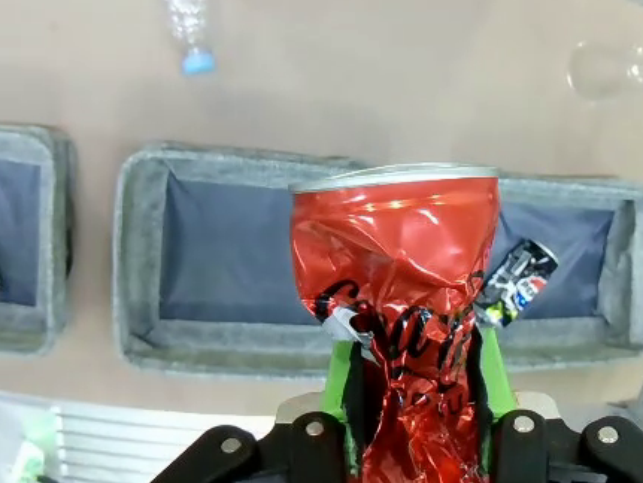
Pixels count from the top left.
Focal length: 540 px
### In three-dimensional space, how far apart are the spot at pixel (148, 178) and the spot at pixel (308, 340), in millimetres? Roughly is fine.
It's about 257 mm.

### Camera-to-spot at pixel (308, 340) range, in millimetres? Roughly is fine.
624 mm, roughly.

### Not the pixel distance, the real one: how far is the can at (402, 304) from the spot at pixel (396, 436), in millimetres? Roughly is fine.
I get 39 mm.

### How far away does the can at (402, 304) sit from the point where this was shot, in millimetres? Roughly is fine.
Depth: 127 mm.

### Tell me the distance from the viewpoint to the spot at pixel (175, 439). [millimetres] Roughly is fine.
I'd say 776 mm.

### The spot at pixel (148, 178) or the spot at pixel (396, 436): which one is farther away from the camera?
Probably the spot at pixel (148, 178).

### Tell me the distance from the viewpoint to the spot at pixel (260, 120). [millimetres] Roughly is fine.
About 570 mm.

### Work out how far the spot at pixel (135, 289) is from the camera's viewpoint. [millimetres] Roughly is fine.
It's 558 mm away.

